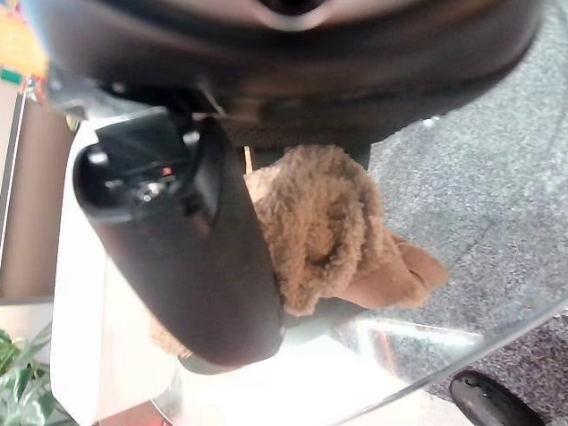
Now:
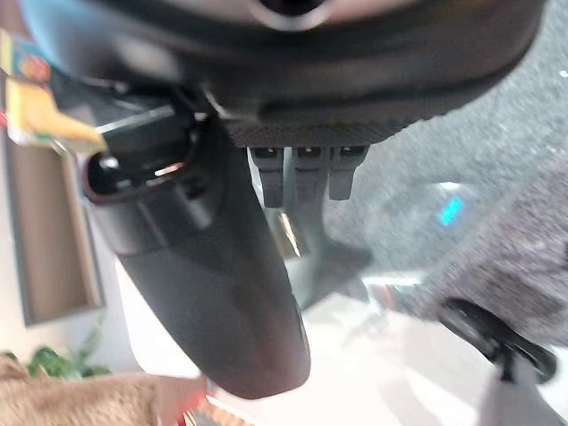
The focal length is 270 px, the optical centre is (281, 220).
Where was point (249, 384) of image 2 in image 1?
on the gripper
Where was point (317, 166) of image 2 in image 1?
moved
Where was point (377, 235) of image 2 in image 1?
hidden
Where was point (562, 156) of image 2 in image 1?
out of view
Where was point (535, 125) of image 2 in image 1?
out of view
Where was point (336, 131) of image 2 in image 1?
on the gripper
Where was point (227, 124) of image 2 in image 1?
on the gripper
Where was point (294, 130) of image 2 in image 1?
on the gripper
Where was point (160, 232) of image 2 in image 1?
on the gripper
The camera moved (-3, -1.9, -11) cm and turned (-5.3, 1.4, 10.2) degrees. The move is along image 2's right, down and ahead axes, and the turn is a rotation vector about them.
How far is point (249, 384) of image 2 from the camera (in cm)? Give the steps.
Same point in image 1: it moves with the camera, so can't triangulate
Depth by eye ≈ 9.9 cm
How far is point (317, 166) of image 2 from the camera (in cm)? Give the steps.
Same point in image 1: it moved, so can't triangulate
Depth by eye ≈ 12.1 cm
